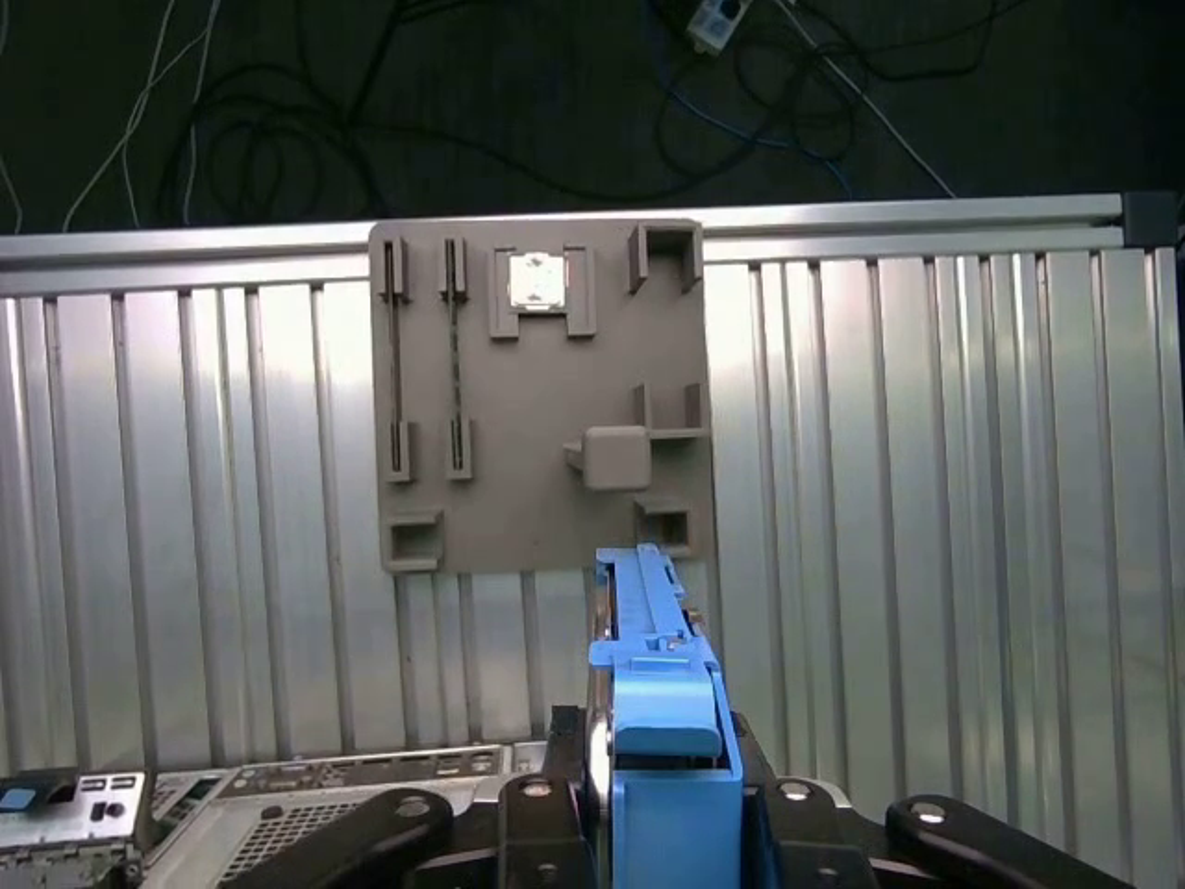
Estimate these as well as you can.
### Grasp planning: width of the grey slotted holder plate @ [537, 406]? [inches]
8.0 in

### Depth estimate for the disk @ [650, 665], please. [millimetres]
Somewhere near 121 mm.

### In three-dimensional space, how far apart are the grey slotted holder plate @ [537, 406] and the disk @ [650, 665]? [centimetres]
My estimate is 34.3 cm.

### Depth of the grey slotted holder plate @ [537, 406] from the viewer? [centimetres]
The camera is 45.6 cm from the grey slotted holder plate @ [537, 406].

